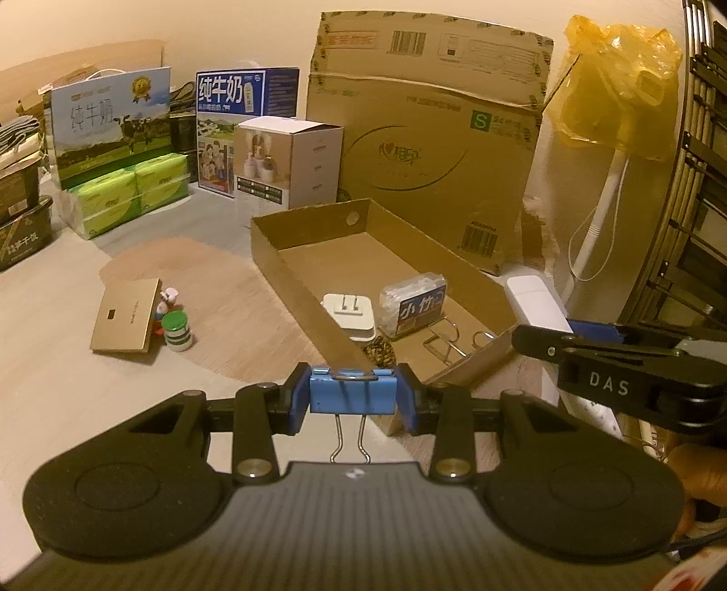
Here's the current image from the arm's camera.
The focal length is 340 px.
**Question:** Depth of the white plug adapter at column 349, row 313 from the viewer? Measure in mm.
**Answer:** 366 millimeters.

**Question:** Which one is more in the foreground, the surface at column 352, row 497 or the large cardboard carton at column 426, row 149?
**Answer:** The surface at column 352, row 497.

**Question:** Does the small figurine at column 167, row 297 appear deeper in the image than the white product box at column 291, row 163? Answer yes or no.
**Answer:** No.

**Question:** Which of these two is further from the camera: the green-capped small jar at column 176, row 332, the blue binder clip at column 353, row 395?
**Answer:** The green-capped small jar.

